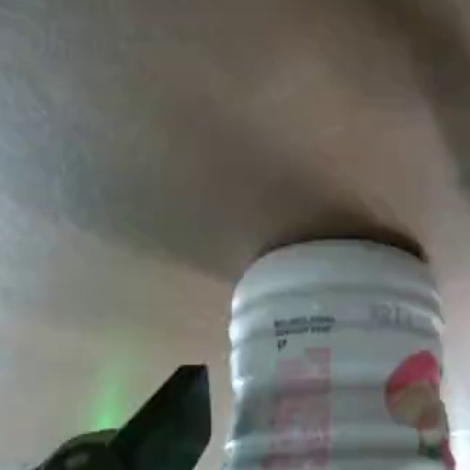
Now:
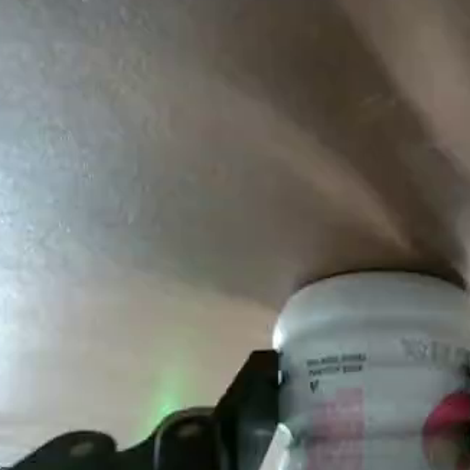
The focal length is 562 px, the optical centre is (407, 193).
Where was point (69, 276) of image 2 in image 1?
[11, 239]
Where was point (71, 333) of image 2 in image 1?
[10, 303]
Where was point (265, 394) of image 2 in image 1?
on the gripper
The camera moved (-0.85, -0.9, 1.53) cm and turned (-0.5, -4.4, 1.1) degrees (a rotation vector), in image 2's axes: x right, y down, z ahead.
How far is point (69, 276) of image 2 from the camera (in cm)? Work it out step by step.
Same point in image 1: (11, 239)
Lens distortion: too large to triangulate
Estimated depth ≈ 15.1 cm
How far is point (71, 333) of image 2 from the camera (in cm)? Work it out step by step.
Same point in image 1: (10, 303)
Lens distortion: too large to triangulate
Estimated depth ≈ 19.5 cm
